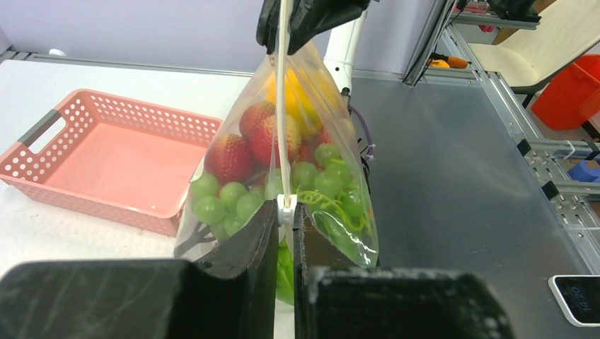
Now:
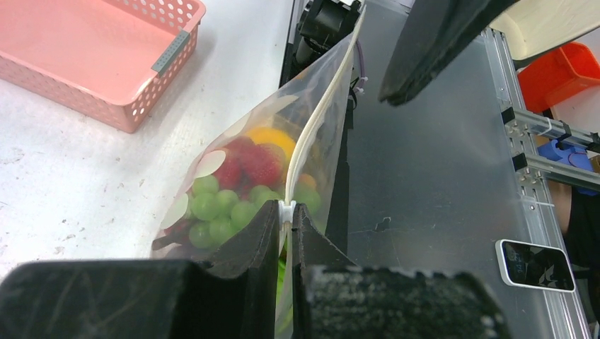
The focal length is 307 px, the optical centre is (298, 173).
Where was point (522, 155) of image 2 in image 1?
[550, 183]
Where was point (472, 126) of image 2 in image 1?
[490, 165]
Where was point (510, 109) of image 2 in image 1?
[524, 141]
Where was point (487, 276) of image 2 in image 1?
[548, 319]
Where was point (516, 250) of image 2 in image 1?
[575, 286]
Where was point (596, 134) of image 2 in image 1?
out of view
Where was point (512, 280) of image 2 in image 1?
[579, 319]
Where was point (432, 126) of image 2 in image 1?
[448, 174]
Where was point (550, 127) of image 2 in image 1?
[574, 149]
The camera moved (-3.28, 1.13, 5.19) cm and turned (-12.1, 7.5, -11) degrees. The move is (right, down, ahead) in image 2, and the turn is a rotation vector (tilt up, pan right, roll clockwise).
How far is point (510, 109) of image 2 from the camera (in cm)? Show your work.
Same point in image 1: (524, 141)
Lens distortion: small
Corrected for the turn = (524, 141) rotated by (12.1, -7.5, 11) degrees = (480, 118)
Shift in x = 480 − 510 = -30 px
Pixels from centre = 480 − 298 = 182 px
Depth = (focal length × move right − pixels from centre × move ahead) / shift = (307 × (-3.28) − 182 × 5.19) / (-30) = (-1006.96 − 944.58) / (-30) = -1951.54 / (-30) = 65.1 cm
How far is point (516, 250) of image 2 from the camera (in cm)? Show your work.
Same point in image 1: (575, 286)
Lens distortion: small
Corrected for the turn = (575, 286) rotated by (12.1, -7.5, 11) degrees = (479, 249)
Shift in x = 479 − 516 = -37 px
Pixels from centre = 479 − 298 = 181 px
Depth = (focal length × move right − pixels from centre × move ahead) / shift = (307 × (-3.28) − 181 × 5.19) / (-37) = (-1006.96 − 939.39) / (-37) = -1946.35 / (-37) = 52.6 cm
